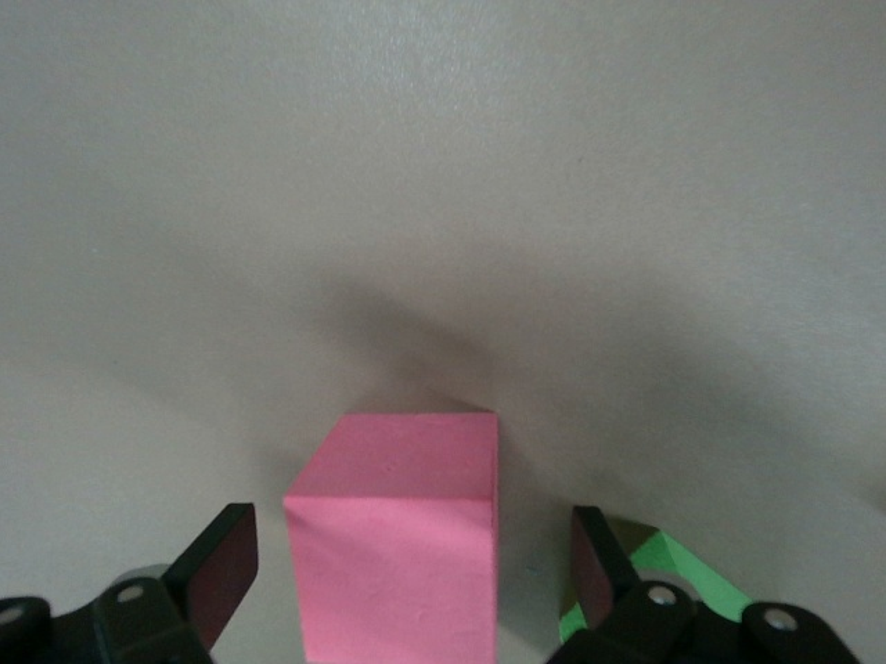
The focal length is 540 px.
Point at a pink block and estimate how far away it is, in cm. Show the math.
Pixel: (392, 508)
Endpoints: (290, 538), (496, 538)
Span in pixels = 496 - 290 = 206 px
True span ≈ 5.6 cm
Depth = focal length × true span / span in pixels = 540 × 5.6 / 206 = 14.7 cm
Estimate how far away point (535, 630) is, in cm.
22.7
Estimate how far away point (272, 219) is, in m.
0.188
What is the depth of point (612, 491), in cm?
20.6
